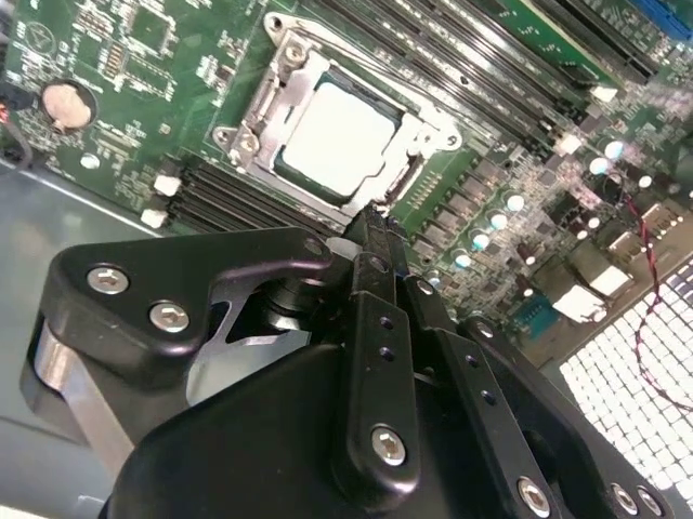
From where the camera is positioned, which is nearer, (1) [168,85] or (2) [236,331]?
(2) [236,331]

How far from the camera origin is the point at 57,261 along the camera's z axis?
0.068m

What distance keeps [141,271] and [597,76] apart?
0.585 feet

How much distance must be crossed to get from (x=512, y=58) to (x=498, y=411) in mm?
160

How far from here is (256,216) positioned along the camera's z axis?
22.5 centimetres

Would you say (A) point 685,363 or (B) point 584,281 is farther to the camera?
(B) point 584,281

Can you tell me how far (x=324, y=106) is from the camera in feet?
0.622

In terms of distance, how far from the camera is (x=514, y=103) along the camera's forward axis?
0.193 metres

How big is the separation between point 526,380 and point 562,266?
0.151m

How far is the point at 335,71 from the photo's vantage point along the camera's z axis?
18.5 cm

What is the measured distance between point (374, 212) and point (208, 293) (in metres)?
0.091

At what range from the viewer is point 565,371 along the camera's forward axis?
0.751ft

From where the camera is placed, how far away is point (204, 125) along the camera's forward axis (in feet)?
0.665

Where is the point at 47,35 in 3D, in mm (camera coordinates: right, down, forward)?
(-128, -96, 182)

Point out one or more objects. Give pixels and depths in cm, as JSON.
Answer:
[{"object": "motherboard", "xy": [120, 65], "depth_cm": 18.9}, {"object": "cpu cover", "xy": [259, 108], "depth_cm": 19.2}]

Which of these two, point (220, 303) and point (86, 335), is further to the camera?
point (220, 303)

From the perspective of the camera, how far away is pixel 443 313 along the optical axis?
4.53 inches

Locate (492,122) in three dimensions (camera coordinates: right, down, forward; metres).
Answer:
(0.068, -0.063, 0.198)
